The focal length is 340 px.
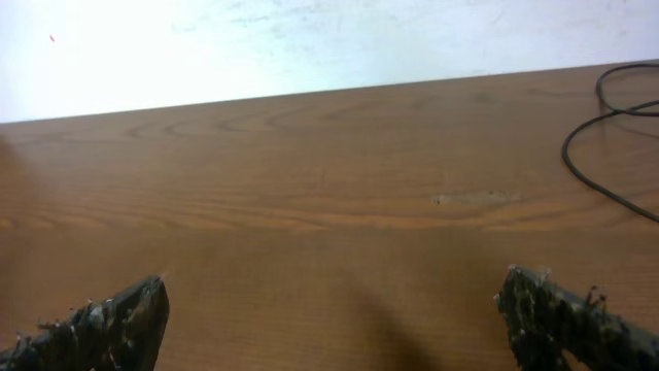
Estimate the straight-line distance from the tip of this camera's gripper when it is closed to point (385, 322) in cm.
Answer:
17.8

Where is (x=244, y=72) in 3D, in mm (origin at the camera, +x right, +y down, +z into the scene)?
(-152, -207, 621)

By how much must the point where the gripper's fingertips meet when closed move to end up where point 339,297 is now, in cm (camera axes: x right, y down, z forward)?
(1.1, 5.9, 18.2)

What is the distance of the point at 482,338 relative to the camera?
0.230m

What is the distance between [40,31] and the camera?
65.5cm

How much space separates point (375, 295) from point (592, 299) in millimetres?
154

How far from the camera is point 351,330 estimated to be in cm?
25.3

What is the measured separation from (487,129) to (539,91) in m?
0.125

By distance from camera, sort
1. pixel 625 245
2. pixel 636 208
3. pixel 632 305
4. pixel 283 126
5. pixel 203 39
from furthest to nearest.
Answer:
pixel 203 39 → pixel 283 126 → pixel 636 208 → pixel 625 245 → pixel 632 305

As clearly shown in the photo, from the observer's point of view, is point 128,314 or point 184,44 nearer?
point 128,314

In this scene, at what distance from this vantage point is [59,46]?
668 mm

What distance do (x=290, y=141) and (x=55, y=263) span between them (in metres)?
0.318

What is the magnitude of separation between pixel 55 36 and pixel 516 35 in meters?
0.839

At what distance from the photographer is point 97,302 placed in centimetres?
31.9

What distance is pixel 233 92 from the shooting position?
0.652 m

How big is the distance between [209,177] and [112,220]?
0.128 metres

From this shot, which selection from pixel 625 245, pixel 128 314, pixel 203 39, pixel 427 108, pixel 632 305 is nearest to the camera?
pixel 128 314

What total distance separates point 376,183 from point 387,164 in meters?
0.037

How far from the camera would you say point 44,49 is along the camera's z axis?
2.226 feet

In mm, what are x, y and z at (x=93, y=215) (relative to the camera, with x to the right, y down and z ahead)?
(-306, 42, 434)

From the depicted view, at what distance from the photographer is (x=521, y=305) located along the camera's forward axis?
8.6cm

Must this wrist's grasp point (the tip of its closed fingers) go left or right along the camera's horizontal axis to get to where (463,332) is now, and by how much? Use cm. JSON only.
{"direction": "right", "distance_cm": 9.8}

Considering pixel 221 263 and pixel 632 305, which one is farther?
pixel 221 263

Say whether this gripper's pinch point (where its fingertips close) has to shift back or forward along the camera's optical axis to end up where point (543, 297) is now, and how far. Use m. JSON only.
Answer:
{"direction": "back", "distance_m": 0.017}

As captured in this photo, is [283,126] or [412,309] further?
[283,126]

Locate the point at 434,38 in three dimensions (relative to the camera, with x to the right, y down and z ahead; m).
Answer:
(0.168, -0.227, 0.520)

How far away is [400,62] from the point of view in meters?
0.553
